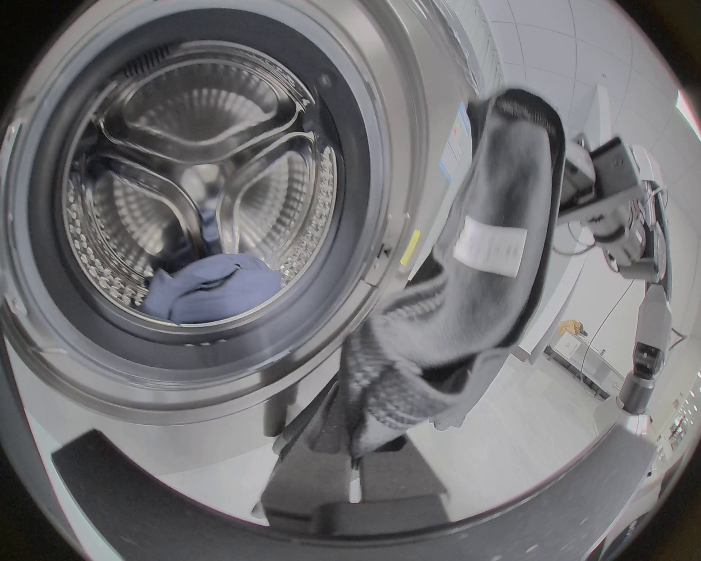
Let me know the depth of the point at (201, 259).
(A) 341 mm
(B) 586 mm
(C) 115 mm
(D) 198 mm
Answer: (A)
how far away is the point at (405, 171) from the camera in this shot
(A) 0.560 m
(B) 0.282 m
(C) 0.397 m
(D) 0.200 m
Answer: (D)
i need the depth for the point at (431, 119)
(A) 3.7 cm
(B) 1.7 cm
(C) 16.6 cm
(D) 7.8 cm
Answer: (C)
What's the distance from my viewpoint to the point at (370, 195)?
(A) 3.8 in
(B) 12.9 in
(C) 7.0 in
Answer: (C)
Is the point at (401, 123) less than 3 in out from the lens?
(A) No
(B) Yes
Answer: (A)
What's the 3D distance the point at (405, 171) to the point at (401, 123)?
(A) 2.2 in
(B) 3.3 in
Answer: (A)
